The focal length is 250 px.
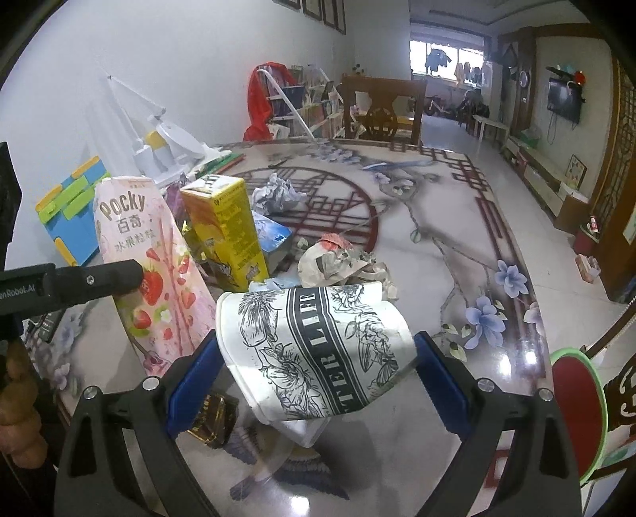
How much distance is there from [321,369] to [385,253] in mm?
231

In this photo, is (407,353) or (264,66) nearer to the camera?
(407,353)

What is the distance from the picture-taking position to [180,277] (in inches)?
6.21

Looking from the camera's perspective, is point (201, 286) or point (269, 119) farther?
point (269, 119)

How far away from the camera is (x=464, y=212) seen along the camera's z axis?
35.8cm

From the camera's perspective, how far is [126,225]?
128mm

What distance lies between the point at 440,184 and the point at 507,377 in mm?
383

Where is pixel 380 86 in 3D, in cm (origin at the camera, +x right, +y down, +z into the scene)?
(29.3, -85.4, 89.6)

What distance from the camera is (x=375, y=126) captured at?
3.422 feet

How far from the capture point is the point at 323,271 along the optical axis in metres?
0.20

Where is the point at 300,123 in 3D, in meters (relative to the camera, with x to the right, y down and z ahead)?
(-0.088, -0.691, 1.026)

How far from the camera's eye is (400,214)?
360mm

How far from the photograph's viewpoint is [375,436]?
15.7 centimetres

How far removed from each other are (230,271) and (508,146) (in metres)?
4.01

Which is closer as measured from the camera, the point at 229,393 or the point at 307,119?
the point at 229,393

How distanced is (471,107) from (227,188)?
532.9cm

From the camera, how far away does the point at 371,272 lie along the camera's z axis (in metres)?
0.21
